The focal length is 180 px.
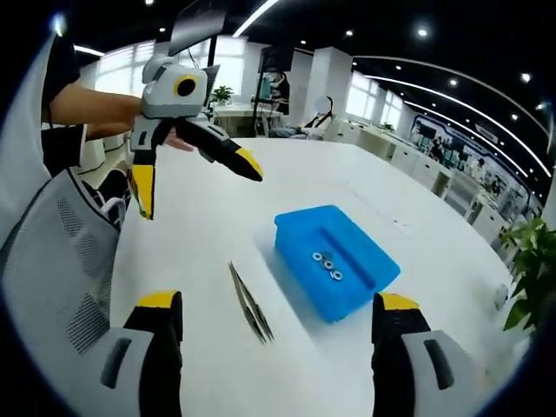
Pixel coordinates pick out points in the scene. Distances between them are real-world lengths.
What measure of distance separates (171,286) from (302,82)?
500.6 centimetres

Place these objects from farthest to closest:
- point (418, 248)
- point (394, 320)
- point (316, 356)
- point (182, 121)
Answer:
point (418, 248)
point (182, 121)
point (316, 356)
point (394, 320)

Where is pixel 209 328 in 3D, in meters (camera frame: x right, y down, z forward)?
(-0.079, 0.132, 0.168)

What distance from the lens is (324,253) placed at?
0.951 feet

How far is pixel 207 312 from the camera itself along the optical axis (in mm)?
185

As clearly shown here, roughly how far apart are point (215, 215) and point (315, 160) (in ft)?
1.560

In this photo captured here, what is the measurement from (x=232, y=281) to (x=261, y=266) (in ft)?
0.163

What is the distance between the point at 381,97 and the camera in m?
4.508

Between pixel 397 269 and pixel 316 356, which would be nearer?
pixel 316 356

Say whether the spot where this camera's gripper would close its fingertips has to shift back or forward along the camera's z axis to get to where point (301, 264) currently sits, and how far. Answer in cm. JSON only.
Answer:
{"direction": "forward", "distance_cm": 10.2}

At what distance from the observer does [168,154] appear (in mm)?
555

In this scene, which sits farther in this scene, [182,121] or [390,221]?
[390,221]

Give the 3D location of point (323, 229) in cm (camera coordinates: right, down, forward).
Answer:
(8.2, 3.1, 33.4)

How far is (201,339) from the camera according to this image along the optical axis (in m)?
0.155

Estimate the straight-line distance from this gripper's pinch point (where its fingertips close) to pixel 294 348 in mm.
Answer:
100

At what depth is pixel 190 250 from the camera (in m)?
0.255

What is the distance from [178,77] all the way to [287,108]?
8.391 feet

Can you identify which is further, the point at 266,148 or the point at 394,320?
the point at 266,148

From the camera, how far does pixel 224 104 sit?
8.604 feet

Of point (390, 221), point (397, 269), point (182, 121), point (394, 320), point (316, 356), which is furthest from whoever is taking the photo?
point (390, 221)

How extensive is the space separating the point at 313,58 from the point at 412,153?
337.9 cm

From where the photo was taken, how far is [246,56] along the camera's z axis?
2.985 m

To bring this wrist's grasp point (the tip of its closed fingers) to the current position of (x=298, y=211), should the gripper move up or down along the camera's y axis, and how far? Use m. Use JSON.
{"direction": "up", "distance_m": 0.064}

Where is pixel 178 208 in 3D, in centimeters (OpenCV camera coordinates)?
(-20.2, -1.0, 33.0)

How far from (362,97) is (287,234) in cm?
590.2

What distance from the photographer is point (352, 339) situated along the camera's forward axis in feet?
0.581

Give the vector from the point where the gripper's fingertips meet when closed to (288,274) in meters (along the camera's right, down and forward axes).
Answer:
(0.009, 0.025, 0.127)
